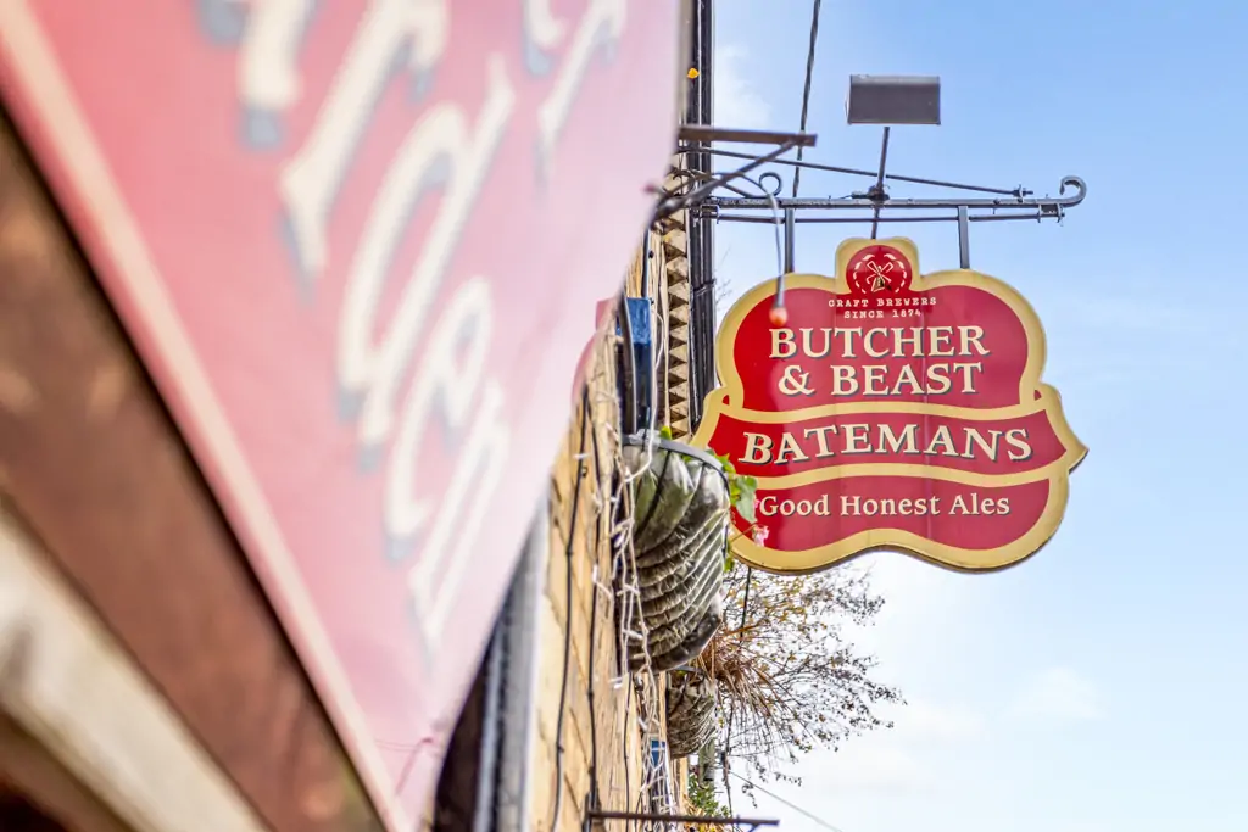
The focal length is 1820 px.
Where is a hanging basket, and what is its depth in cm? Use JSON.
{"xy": [677, 545], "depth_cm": 367.9}
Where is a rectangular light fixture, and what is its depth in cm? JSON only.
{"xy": [893, 100], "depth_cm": 492.3}
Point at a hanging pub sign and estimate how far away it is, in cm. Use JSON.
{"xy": [891, 418], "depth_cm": 480.4}
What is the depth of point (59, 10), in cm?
197.4
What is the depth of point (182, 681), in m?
2.08
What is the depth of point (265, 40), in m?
2.05
